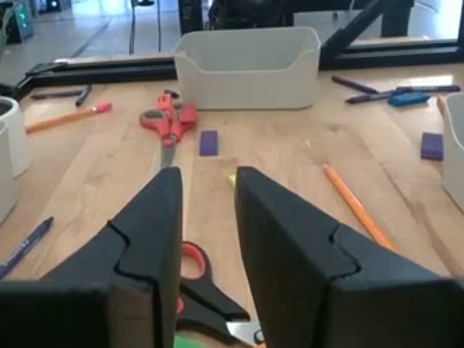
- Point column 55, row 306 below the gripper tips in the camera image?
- yes
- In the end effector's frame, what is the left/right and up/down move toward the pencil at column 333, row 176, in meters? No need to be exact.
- right by 0.15 meters, then down by 0.15 meters
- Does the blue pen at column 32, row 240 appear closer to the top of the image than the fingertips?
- no
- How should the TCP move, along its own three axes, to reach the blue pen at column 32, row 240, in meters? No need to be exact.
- left by 0.13 meters, then down by 0.18 meters, then forward by 0.23 meters
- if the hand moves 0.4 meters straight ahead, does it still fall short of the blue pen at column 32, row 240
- no
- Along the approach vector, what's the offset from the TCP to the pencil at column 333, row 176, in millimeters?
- 284 millimeters
